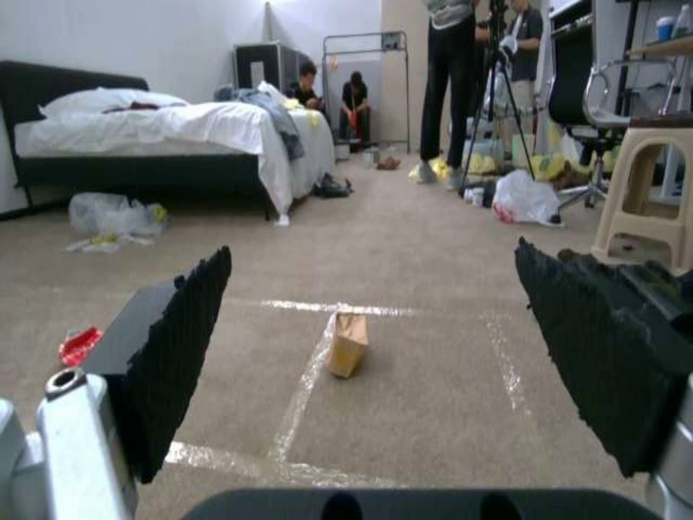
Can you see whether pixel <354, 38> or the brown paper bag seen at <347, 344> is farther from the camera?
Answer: Pixel <354, 38>.
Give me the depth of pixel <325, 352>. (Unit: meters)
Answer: 1.019 meters.
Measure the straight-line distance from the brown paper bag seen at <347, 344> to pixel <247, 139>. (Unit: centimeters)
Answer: 160.5 centimeters.
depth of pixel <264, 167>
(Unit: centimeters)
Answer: 217.7 centimeters.
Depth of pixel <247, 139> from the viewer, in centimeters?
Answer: 219.7 centimeters.
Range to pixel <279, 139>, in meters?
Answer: 2.269 meters.
